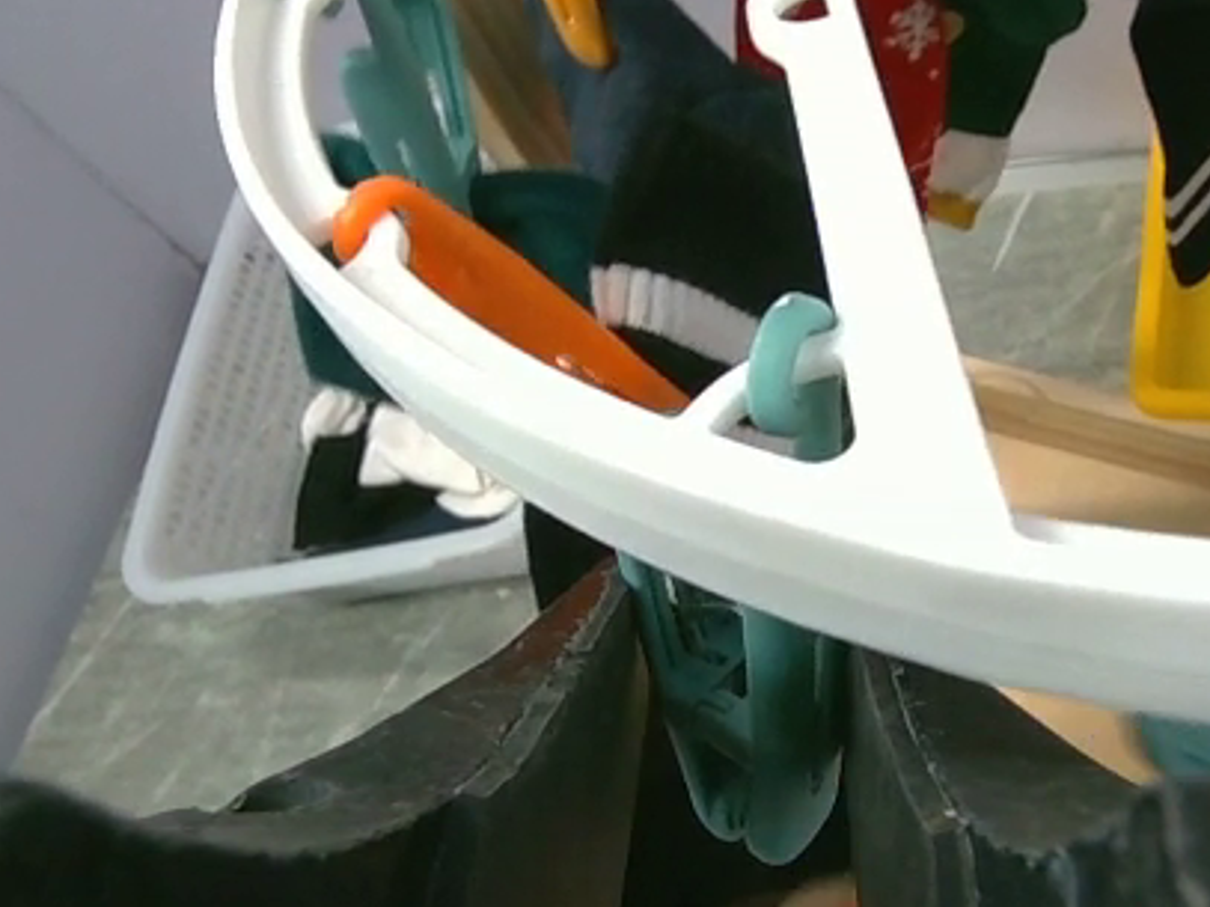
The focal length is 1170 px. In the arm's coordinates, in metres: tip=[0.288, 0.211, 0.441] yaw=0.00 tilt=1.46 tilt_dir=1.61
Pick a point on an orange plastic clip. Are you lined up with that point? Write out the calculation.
Orange plastic clip: pixel (459, 257)
Going straight down, the gripper lands at: (742, 587)
Gap right in the picture ≈ -0.021 m
Gap up in the picture ≈ 0.027 m
Picture right, in the arm's axes = (cos(yaw), sin(yaw)) = (cos(0.00), sin(0.00)) = (1.000, 0.000)
Picture up, in the arm's axes = (-sin(yaw), cos(yaw)) = (0.000, 1.000)
Move = gap right × picture right + gap up × picture up = -0.021 × (1.000, 0.000) + 0.027 × (0.000, 1.000) = (-0.021, 0.027) m
Target = tip + move = (0.288, 0.211) + (-0.021, 0.027) = (0.267, 0.238) m
Distance to move = √((-0.021)² + 0.027²) = 0.034 m
Lined up (within 0.02 m)? 0.034 ≥ 0.02, so no
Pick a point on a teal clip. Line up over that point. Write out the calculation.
Teal clip: pixel (750, 685)
Going straight down, the gripper lands at: (742, 587)
Gap right in the picture ≈ 0.006 m
Gap up in the picture ≈ -0.018 m
Picture right, in the arm's axes = (cos(yaw), sin(yaw)) = (cos(0.00), sin(0.00)) = (1.000, 0.000)
Picture up, in the arm's axes = (-sin(yaw), cos(yaw)) = (0.000, 1.000)
Move = gap right × picture right + gap up × picture up = 0.006 × (1.000, 0.000) + (-0.018) × (0.000, 1.000) = (0.006, -0.018) m
Target = tip + move = (0.288, 0.211) + (0.006, -0.018) = (0.294, 0.193) m
Distance to move = √(0.006² + (-0.018)²) = 0.019 m
Lined up already (within 0.02 m)? 0.019 < 0.02, so yes
